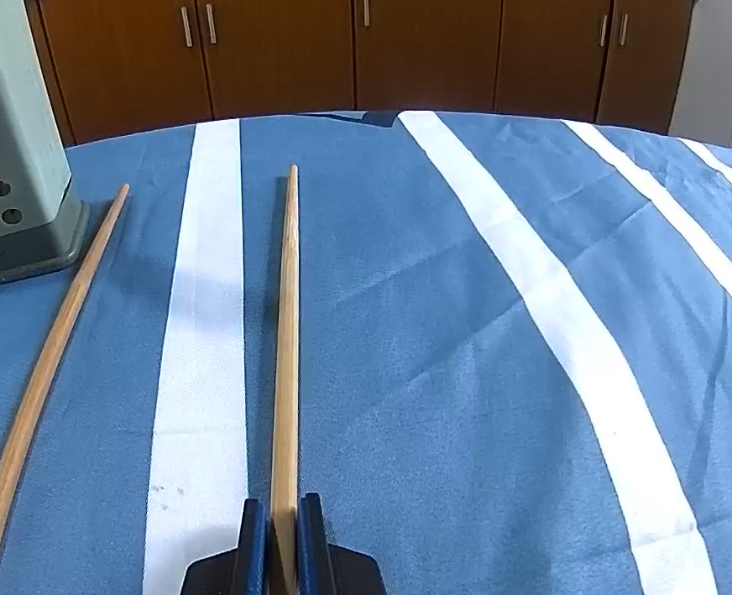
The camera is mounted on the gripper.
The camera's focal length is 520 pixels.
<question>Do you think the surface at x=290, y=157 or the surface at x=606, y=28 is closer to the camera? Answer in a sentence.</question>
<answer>The closer one is the surface at x=290, y=157.</answer>
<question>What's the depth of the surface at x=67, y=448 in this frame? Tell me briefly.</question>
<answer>Somewhere near 13 centimeters.</answer>
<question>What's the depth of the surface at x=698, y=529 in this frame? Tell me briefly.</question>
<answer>12 centimeters or so.</answer>
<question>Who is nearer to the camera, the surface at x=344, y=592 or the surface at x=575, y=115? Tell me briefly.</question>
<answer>Looks like the surface at x=344, y=592.</answer>
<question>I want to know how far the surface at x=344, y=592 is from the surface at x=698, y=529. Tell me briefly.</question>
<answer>Somewhere around 12 centimeters.</answer>
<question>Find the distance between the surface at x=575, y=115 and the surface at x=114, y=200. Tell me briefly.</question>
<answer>Straight line: 162 centimeters.</answer>
